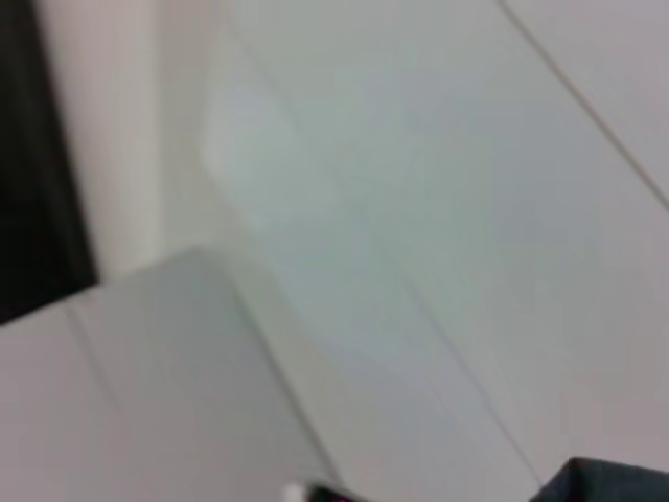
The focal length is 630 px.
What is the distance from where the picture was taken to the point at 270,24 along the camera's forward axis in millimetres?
868

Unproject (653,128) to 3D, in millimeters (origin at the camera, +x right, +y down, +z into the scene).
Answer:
(229, -93, 470)

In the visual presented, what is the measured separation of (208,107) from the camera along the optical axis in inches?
46.60

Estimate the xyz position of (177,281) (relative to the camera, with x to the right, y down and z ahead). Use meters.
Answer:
(-0.436, 0.074, 1.682)

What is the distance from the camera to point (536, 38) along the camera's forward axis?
52.2 centimetres

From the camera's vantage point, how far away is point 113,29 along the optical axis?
1565mm

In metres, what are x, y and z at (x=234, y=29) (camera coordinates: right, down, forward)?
(-0.161, -0.339, 0.963)

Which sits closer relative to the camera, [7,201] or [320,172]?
[320,172]

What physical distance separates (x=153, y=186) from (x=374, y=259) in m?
1.214

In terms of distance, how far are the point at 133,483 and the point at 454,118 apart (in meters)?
1.239

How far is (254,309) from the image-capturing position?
1593 mm

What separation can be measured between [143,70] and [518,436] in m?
1.162

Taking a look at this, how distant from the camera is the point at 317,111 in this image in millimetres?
853

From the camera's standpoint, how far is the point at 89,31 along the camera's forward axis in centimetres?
178.6

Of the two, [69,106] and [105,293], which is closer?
[105,293]

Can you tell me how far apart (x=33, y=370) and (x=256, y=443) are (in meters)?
0.572

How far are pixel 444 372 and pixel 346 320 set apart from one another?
228 mm

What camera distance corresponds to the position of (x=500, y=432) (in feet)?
2.574

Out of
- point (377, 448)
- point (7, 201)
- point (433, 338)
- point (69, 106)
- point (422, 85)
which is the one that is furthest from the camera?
point (7, 201)

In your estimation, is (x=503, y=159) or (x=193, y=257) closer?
(x=503, y=159)

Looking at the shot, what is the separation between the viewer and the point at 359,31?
0.711 m

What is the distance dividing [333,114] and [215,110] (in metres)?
0.400

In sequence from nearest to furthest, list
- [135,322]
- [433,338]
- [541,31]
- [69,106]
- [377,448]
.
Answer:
[541,31]
[433,338]
[377,448]
[135,322]
[69,106]
